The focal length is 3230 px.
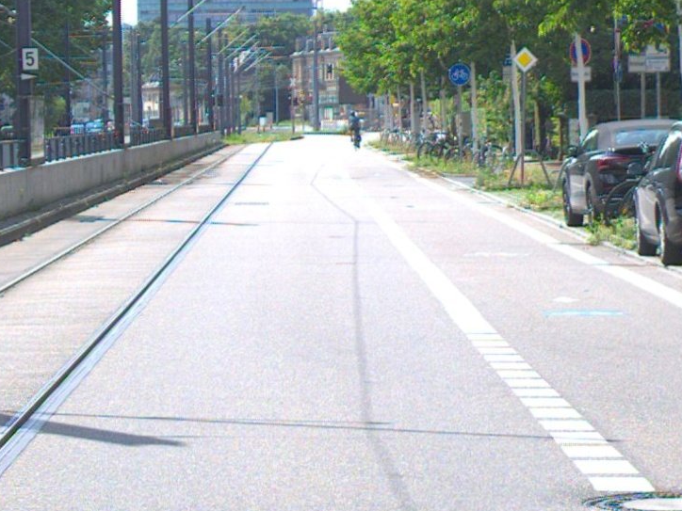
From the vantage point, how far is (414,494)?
44.4 ft

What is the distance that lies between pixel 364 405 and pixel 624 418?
5.19 feet

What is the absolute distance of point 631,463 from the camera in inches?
584

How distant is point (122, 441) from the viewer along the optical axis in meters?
15.8

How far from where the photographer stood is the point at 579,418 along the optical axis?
1710 centimetres

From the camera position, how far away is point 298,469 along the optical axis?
14593 millimetres

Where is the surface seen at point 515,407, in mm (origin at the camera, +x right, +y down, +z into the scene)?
(961, 826, 17795)

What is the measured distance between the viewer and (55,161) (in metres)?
53.6

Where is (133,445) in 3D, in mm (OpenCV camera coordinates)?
(-1004, 913, 15617)

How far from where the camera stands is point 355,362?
20906mm

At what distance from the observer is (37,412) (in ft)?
56.9

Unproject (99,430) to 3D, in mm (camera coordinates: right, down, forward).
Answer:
(-1218, 879, 16312)

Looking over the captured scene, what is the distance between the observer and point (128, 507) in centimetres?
1303
